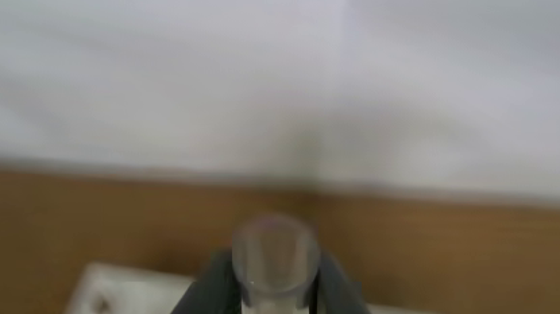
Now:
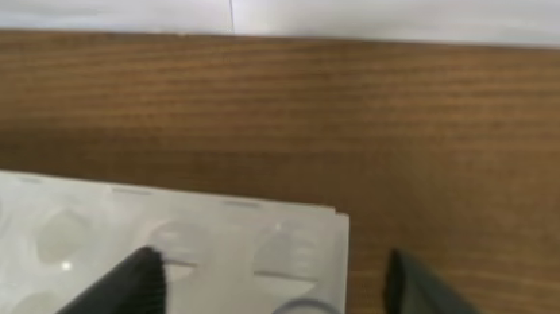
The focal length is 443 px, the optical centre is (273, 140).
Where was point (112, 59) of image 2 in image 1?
[233, 192]
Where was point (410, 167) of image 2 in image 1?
[463, 283]
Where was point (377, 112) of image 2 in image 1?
[434, 240]
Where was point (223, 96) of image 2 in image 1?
[319, 223]
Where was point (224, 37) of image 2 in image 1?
[315, 177]
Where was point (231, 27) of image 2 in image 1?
[322, 171]
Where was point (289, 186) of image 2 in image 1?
[375, 295]
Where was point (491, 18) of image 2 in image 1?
[514, 172]
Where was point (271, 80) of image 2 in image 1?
[353, 212]
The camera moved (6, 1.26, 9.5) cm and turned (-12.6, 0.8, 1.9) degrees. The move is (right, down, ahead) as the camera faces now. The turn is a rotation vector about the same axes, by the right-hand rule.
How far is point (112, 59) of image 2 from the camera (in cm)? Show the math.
Match in image 1: (233, 192)
Lens distortion: small
Without the rotation = (233, 192) rotated by (12.6, -0.8, -1.9) degrees = (227, 96)
Disparity in x = 227 - 112 = 115 px
Pixels from centre = 227 - 273 = -46 px
Depth = (focal length × move right - pixels from centre × move ahead) / disparity = (443 × 6 - (-46) × 9.5) / 115 = (2658 - (-437)) / 115 = 3095 / 115 = 26.9 cm
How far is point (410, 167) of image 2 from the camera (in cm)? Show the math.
Match in image 1: (463, 283)
Lens distortion: small
Without the rotation = (463, 283) rotated by (12.6, -0.8, -1.9) degrees = (451, 175)
Disparity in x = 451 - 410 = 41 px
Pixels from centre = 451 - 273 = 178 px
Depth = (focal length × move right - pixels from centre × move ahead) / disparity = (443 × 6 - 178 × 9.5) / 41 = (2658 - 1691) / 41 = 967 / 41 = 23.6 cm
